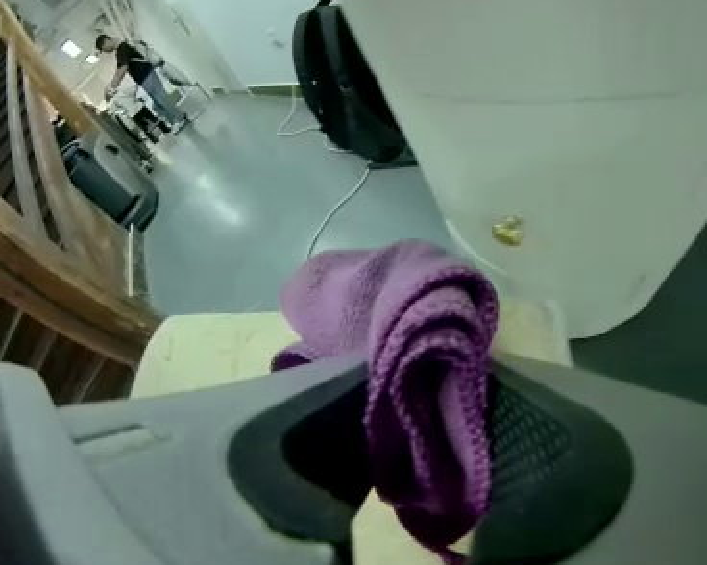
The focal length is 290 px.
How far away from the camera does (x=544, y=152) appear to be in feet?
0.382

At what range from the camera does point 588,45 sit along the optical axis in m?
0.057

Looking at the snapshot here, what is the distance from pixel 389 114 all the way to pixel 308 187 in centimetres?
44.0

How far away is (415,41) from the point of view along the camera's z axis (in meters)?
0.103

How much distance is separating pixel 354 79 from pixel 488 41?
2.364ft

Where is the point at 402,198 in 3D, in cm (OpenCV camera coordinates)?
(13.4, -23.5, 78.9)

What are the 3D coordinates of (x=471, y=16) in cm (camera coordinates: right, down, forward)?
(4.0, -10.0, 7.3)

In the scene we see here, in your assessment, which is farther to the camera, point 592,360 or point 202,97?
point 202,97

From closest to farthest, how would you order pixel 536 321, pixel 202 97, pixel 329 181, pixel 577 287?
pixel 536 321 < pixel 577 287 < pixel 329 181 < pixel 202 97

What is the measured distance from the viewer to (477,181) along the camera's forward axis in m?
0.174

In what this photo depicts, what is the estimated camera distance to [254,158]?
1.481m

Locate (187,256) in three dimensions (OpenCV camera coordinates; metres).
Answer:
(-0.766, -0.088, 1.316)

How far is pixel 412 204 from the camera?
0.761m

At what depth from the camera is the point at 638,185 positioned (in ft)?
0.347

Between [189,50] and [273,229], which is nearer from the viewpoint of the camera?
[273,229]

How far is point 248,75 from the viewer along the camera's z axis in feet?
6.645

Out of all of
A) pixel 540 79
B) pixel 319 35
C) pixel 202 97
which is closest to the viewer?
pixel 540 79

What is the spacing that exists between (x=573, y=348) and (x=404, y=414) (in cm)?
49.8

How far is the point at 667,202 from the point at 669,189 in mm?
16

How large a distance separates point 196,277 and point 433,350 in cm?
128.1

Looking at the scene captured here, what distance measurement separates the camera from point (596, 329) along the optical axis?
14.22 inches

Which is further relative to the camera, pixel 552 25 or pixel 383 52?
pixel 383 52

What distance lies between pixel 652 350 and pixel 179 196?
230.5cm
